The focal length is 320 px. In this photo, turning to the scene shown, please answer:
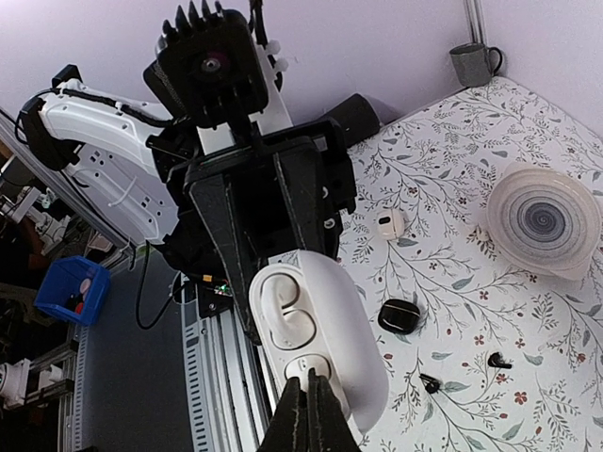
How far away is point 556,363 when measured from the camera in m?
0.28

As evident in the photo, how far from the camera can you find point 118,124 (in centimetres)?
27.3

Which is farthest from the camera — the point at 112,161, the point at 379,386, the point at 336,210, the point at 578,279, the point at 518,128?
the point at 518,128

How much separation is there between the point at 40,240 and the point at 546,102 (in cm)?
180.4

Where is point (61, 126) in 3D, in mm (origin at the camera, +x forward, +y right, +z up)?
(283, -274, 112)

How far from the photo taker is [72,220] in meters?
1.12

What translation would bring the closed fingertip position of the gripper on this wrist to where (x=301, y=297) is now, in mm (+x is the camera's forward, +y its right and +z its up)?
(14, -2, 28)

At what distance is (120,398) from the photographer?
500 millimetres

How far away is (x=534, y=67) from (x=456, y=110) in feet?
0.70

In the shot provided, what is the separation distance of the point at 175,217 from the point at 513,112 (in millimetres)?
676

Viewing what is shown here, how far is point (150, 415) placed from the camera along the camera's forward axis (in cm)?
45.4

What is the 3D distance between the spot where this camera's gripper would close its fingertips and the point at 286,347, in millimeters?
16

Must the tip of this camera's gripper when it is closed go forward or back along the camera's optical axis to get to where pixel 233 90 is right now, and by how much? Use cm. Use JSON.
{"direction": "forward", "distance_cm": 2.7}

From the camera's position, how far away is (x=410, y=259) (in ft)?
1.49

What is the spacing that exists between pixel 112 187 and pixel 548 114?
0.80 m

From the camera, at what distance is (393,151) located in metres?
0.61

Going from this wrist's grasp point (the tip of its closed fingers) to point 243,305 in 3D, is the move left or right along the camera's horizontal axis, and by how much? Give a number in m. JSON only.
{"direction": "left", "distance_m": 0.024}

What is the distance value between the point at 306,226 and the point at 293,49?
0.56 meters

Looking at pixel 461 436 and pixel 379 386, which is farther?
pixel 461 436

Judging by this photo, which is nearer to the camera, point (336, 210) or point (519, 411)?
point (336, 210)

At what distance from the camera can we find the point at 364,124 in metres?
0.63

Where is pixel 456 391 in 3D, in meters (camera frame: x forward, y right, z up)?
(0.317, 0.183, -0.198)

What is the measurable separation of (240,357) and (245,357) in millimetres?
13

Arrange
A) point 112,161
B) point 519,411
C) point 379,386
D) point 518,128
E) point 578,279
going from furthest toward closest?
point 518,128, point 112,161, point 578,279, point 519,411, point 379,386

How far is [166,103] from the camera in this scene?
22.9 centimetres

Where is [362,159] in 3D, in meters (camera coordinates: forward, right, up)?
(0.629, 0.120, 0.131)

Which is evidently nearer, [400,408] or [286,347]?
[286,347]
